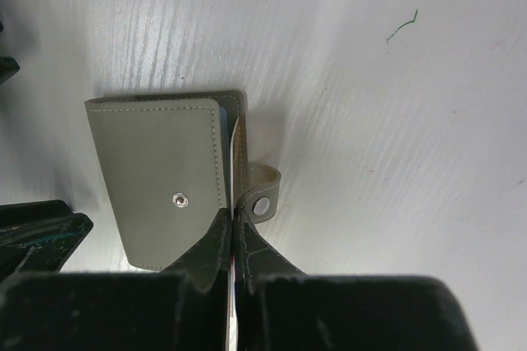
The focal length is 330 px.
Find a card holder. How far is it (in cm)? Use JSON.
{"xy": [170, 138], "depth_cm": 16.1}
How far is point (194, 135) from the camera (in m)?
0.157
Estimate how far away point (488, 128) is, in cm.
16.1
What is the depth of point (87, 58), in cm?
16.8
